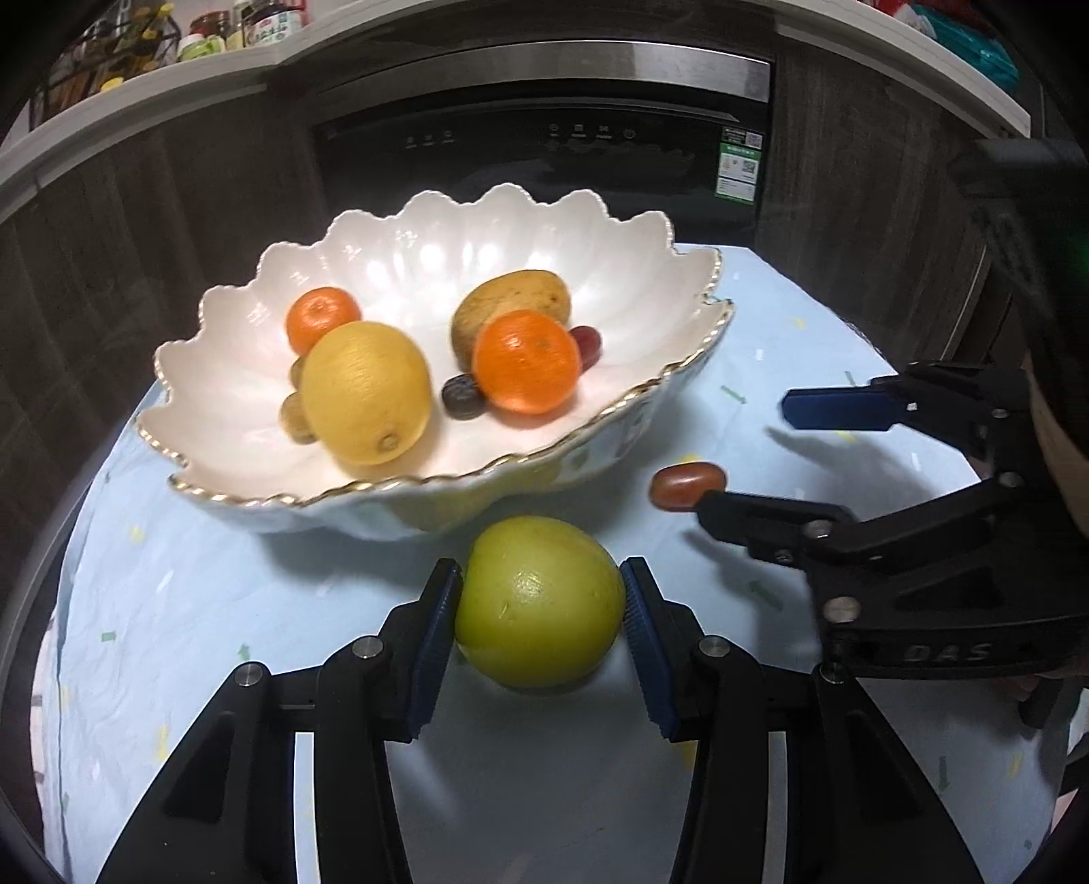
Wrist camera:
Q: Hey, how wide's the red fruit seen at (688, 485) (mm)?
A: 19
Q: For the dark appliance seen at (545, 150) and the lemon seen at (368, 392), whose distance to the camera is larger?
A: dark appliance
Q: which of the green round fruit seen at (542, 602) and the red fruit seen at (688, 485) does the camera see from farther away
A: red fruit
